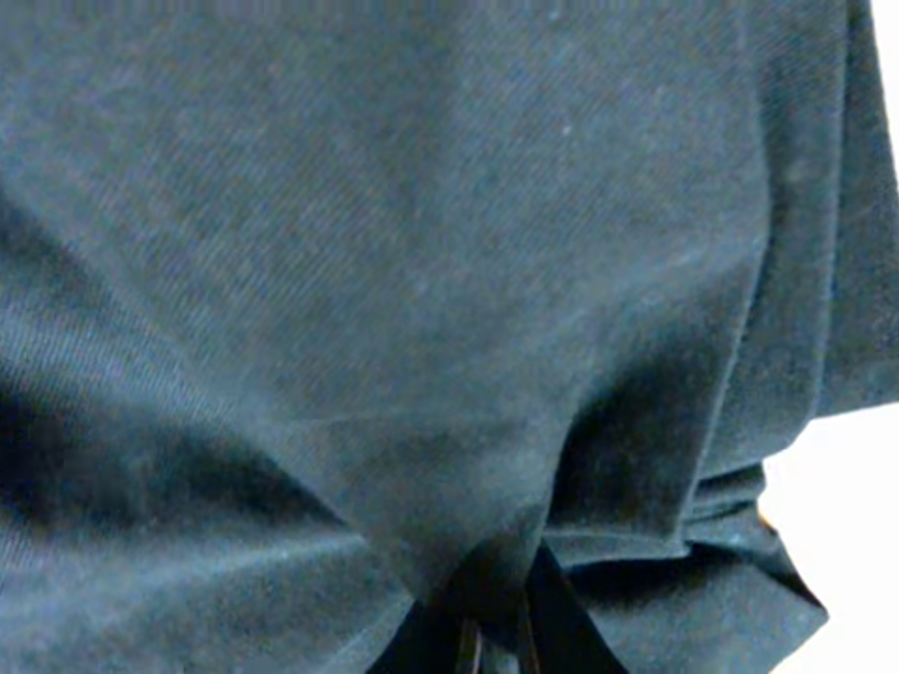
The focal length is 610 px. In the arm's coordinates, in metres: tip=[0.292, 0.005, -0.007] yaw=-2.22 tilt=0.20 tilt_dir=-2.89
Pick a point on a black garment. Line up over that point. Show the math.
Black garment: pixel (403, 287)
Spot straight below the gripper: (500, 524)
Error right in the image ≈ -0.012 m
Error up in the image ≈ 0.045 m
Image right, in the arm's axes = (cos(yaw), sin(yaw)) = (cos(-2.22), sin(-2.22)) = (-0.605, -0.797)
Image up, in the arm's axes = (-sin(yaw), cos(yaw)) = (0.797, -0.605)
Move = error right * image right + error up * image up = -0.012 * (-0.605, -0.797) + 0.045 * (0.797, -0.605) = (0.043, -0.018) m
Target = tip + move = (0.292, 0.005) + (0.043, -0.018) = (0.335, -0.013) m
Distance to move = sqrt(0.043^2 + (-0.018)^2) = 0.047 m
Lined up before the move (within 0.02 m)? 0.047 >= 0.02, so no
